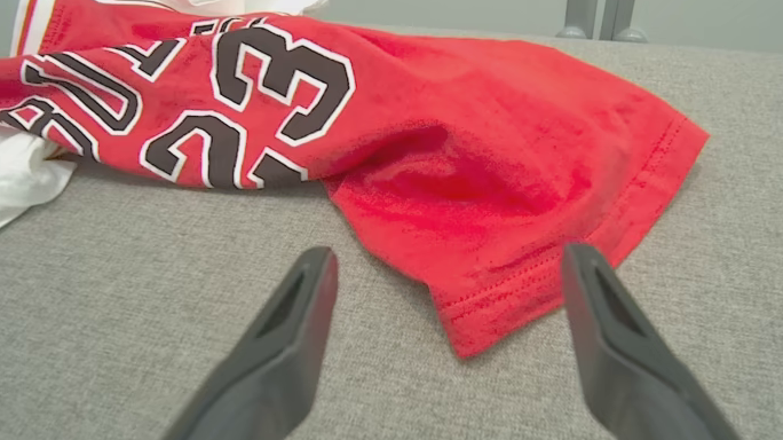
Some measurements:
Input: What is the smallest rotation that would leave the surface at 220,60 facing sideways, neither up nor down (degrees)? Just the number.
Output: 41
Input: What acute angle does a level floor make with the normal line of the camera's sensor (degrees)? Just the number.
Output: 44
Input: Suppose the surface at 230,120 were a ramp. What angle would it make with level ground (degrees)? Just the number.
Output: 25
